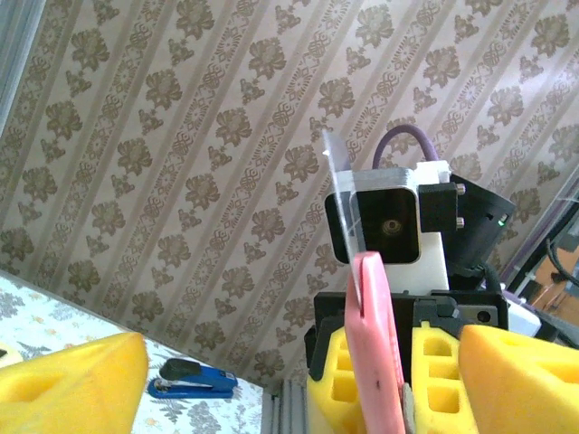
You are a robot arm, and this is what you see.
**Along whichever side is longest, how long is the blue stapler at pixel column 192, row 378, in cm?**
Around 14.1 centimetres

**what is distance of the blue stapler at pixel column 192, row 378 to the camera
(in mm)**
Around 579 millimetres

